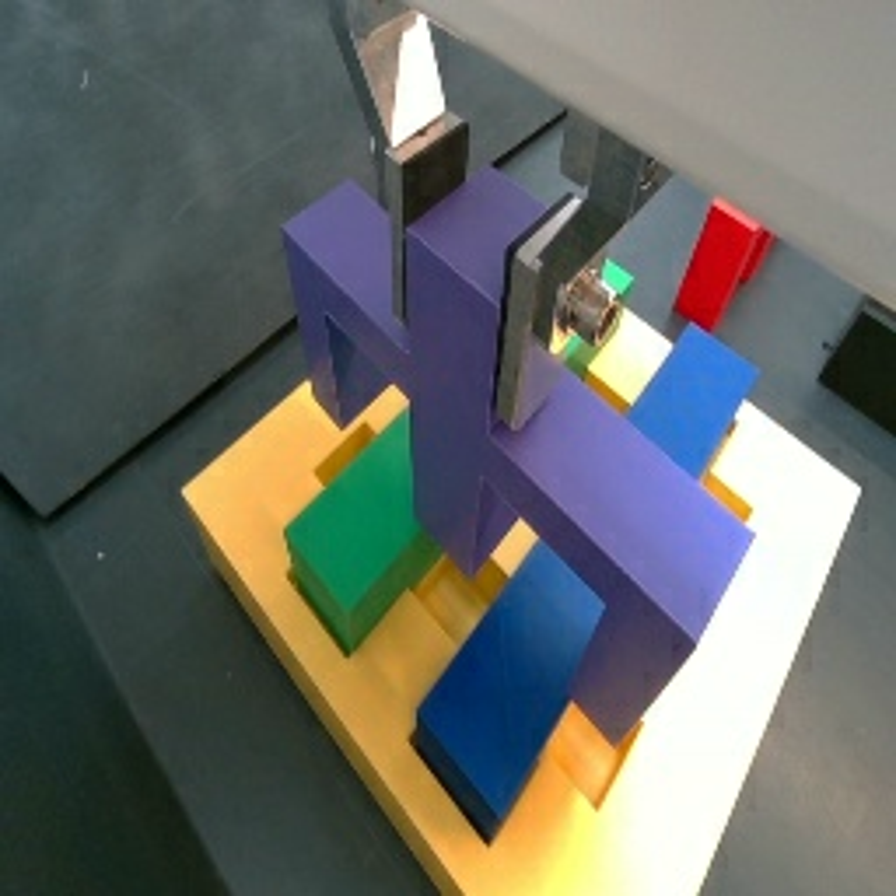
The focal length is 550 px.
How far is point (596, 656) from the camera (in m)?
0.158
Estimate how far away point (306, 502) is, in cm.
24.8
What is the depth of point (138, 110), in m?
0.308
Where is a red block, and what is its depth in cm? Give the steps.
Position in the image: (733, 246)
Endpoints: (694, 255), (744, 280)
Size in pixels = √((744 − 694)² + (280 − 255)²) = 56 px
Physical size ≈ 3.5 cm
Depth = focal length × physical size / size in pixels = 550 × 3.5 / 56 = 34.4 cm
